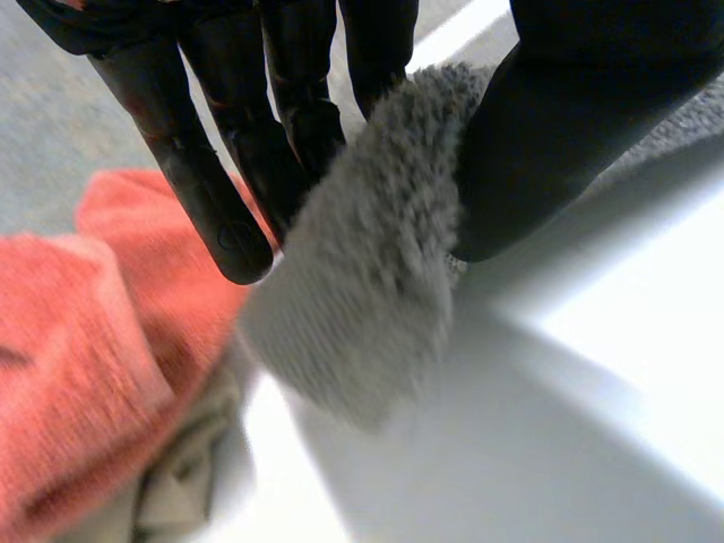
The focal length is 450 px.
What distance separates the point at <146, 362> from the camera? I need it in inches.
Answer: 4.7 inches.
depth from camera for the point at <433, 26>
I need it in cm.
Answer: 65.5 centimetres.
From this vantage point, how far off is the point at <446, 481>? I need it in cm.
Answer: 12.7 centimetres.
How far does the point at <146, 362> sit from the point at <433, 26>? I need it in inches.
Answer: 26.9 inches.
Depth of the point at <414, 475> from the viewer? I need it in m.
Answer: 0.133 metres.
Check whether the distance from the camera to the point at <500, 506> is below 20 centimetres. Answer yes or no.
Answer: Yes.
